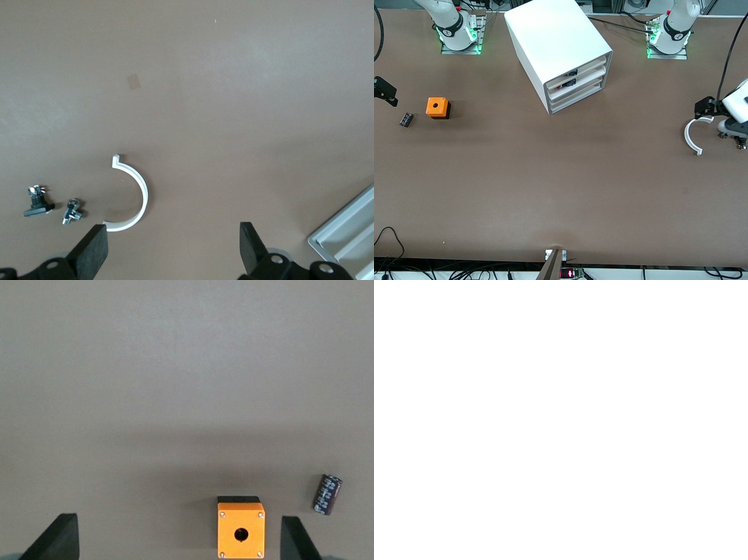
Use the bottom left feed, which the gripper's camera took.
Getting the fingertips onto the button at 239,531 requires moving 7 centimetres to the right, 19 centimetres down and 36 centimetres forward.
